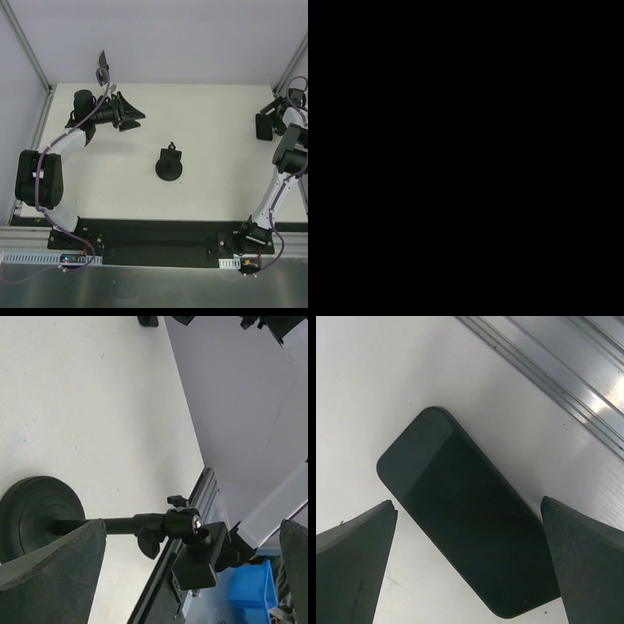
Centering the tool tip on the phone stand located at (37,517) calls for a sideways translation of 0.16 meters to the left.
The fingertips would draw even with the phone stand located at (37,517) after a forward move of 0.10 meters.
